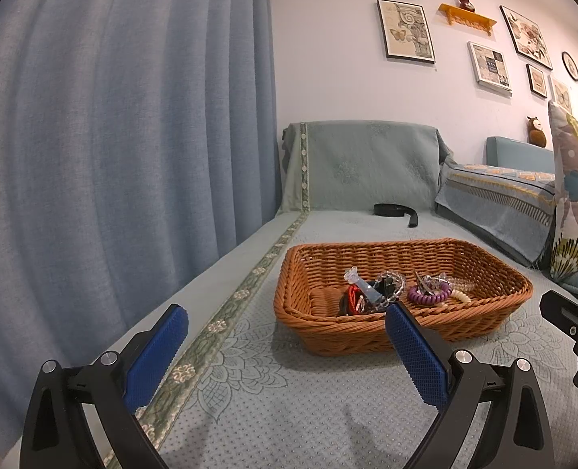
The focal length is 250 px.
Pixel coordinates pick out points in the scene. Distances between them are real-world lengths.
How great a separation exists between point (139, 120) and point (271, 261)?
0.379 m

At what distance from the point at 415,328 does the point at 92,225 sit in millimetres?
407

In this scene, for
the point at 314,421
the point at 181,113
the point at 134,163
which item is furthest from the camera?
the point at 181,113

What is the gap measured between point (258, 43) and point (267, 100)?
31.2 centimetres

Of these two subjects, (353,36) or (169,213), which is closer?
(169,213)

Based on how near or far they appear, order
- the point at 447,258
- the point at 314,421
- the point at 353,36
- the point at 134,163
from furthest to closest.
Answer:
the point at 353,36, the point at 134,163, the point at 447,258, the point at 314,421

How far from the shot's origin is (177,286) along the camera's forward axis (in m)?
0.484

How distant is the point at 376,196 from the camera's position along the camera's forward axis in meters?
1.073

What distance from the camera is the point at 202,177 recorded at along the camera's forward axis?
0.573 m

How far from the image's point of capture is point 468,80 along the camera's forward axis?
3.177ft

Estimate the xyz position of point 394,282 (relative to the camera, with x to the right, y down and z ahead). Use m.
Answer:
(0.108, 0.048, 0.234)

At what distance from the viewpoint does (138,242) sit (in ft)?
1.341

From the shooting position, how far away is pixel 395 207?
3.203 feet

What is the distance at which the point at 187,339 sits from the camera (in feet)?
0.844

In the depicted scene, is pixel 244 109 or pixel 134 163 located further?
pixel 244 109

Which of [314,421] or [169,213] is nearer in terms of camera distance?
[314,421]

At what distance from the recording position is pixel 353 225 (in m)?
0.774

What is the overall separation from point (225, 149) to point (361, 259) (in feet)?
1.764

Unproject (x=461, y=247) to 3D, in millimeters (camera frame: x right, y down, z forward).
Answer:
(270, 20, 319)

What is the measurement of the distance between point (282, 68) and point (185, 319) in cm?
147.5

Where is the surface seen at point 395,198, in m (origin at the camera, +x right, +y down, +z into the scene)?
(0.487, -0.164, 1.052)

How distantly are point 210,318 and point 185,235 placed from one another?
1.106 ft

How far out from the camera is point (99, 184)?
1.112 feet
